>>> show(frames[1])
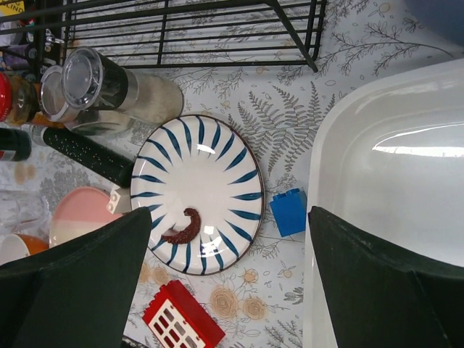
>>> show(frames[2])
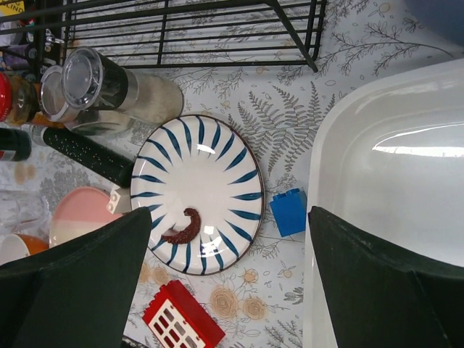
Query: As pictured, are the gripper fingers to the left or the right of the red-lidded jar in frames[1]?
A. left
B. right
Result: B
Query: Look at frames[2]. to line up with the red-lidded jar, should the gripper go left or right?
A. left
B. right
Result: A
